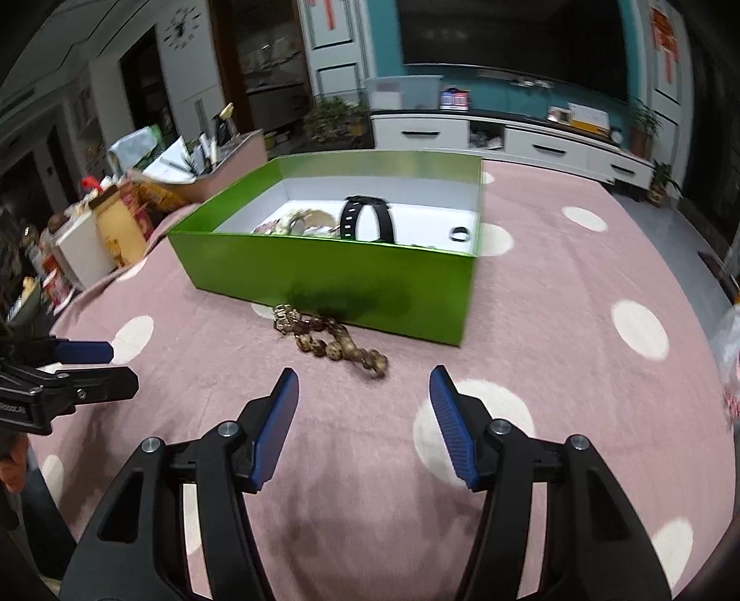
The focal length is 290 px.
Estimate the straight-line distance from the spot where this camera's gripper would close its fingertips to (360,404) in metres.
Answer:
0.044

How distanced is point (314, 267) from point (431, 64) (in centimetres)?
201.9

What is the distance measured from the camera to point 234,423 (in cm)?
7.4

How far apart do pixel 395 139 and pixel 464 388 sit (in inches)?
71.59

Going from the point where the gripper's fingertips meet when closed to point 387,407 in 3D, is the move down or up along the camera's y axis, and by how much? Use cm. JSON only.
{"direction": "down", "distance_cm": 2.7}

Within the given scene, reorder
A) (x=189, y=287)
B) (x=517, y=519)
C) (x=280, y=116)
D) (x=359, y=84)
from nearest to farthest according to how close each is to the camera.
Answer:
(x=517, y=519)
(x=189, y=287)
(x=359, y=84)
(x=280, y=116)

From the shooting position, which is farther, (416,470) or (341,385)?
(341,385)

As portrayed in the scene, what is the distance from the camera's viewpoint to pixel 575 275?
0.220 metres

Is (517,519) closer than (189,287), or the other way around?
(517,519)

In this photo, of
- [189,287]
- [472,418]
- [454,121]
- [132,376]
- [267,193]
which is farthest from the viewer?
[454,121]

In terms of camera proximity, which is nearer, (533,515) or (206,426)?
(533,515)

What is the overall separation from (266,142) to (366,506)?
11.453 ft

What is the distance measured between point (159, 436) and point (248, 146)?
526 mm

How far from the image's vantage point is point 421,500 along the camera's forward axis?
0.384ft

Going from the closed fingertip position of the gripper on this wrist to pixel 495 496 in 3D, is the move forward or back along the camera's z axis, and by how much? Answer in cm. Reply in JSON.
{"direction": "back", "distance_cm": 8.0}

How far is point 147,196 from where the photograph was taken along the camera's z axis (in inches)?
15.48

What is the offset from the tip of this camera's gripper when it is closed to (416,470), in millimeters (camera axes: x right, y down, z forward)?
(26, 54, 1)

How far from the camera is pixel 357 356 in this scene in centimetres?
17.3

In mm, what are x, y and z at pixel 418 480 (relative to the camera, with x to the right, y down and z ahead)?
(27, 94, 126)

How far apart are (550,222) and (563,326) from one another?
0.176 meters

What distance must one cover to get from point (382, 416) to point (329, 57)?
2302 mm

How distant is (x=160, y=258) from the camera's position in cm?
34.8

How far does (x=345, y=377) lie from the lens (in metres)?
0.180

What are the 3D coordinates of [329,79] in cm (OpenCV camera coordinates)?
(-27.3, -164.3, 164.2)

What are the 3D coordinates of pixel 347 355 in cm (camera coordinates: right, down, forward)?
(-1.2, 3.5, 18.1)

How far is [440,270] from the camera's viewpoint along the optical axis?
0.482ft

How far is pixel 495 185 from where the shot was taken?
0.379m
